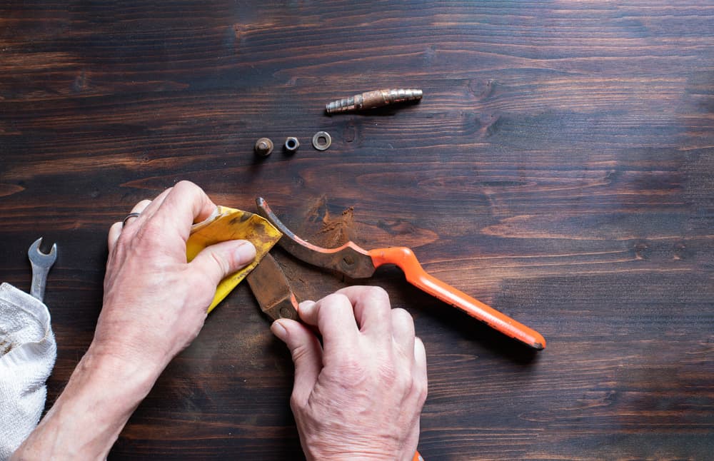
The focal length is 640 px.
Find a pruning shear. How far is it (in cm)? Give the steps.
Pixel: (365, 267)
Opposite edges: (264, 257), (545, 340)
Size in pixels = √((545 − 264)² + (340 − 257)²) = 293 px
Actual size ≈ 17.3 cm
Depth = focal length × actual size / size in pixels = 640 × 17.3 / 293 = 37.8 cm
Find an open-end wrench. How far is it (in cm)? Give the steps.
Pixel: (40, 267)
Opposite edges: (37, 298), (41, 237)
Size in pixels = √((41 − 37)² + (298 − 237)²) = 61 px
Actual size ≈ 3.7 cm
Depth = focal length × actual size / size in pixels = 640 × 3.7 / 61 = 38.8 cm
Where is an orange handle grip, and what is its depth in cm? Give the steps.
Pixel: (455, 295)
Opposite edges: (372, 250), (543, 347)
Size in pixels = √((543 − 372)² + (347 − 250)²) = 197 px
Actual size ≈ 11.5 cm
Depth = focal length × actual size / size in pixels = 640 × 11.5 / 197 = 37.4 cm
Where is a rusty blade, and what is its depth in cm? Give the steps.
Pixel: (317, 254)
Opposite edges: (258, 213), (371, 274)
Size in pixels = √((371 − 258)² + (274 − 213)²) = 128 px
Actual size ≈ 7.6 cm
Depth = focal length × actual size / size in pixels = 640 × 7.6 / 128 = 38.0 cm
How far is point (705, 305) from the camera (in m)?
0.394
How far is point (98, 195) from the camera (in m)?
0.396
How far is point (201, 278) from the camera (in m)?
0.353
